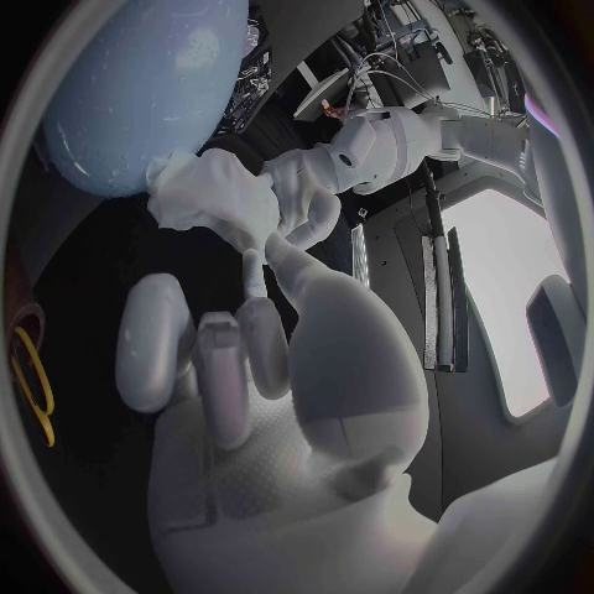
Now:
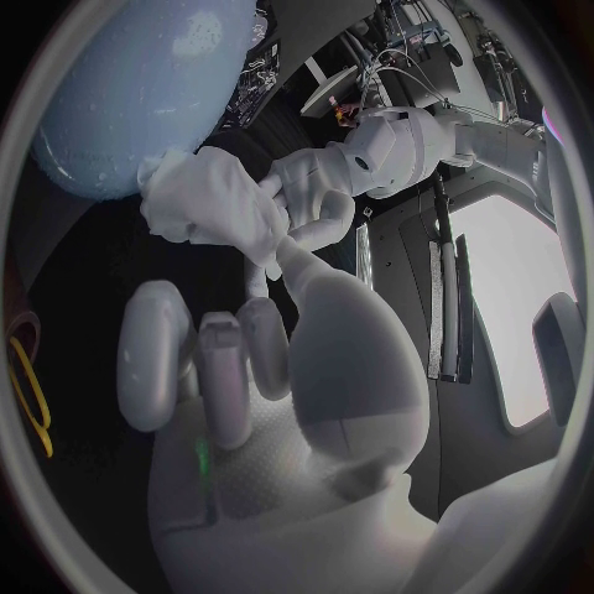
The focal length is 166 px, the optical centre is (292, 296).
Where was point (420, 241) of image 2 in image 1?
[414, 238]
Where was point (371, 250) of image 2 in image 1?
[367, 250]
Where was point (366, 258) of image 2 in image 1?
[362, 257]
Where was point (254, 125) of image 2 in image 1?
[248, 130]
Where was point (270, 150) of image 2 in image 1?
[262, 152]
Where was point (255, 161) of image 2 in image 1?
[249, 161]
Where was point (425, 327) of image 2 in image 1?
[421, 321]
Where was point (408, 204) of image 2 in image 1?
[402, 203]
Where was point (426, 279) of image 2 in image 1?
[421, 275]
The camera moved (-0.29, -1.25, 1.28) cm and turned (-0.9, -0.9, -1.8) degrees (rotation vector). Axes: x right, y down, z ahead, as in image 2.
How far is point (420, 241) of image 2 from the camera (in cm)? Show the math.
Match in image 1: (414, 238)
Lens distortion: too large to triangulate
Estimated depth ≈ 169.6 cm
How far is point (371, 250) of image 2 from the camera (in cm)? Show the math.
Match in image 1: (367, 250)
Lens distortion: too large to triangulate
Estimated depth ≈ 216.3 cm
